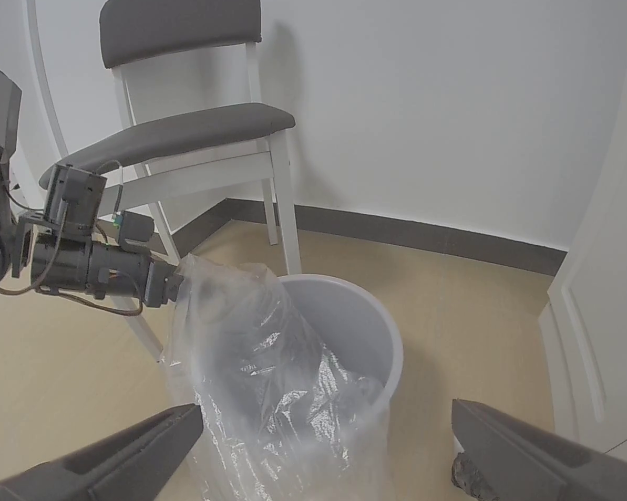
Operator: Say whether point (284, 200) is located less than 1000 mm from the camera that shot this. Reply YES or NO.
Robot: YES
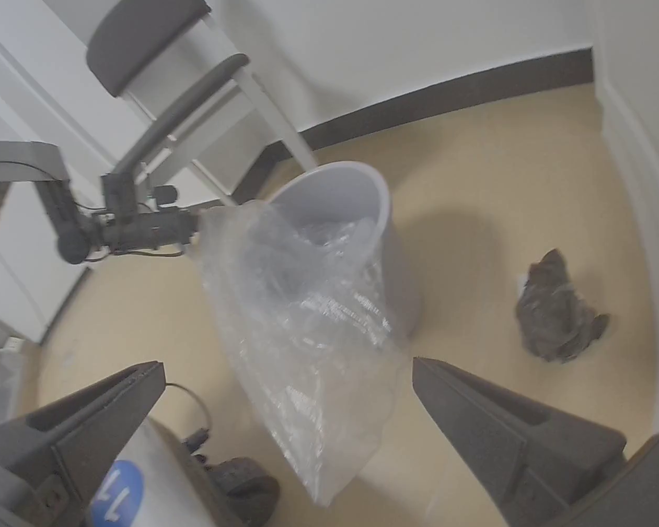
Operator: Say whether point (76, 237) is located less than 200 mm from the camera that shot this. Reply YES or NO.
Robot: NO
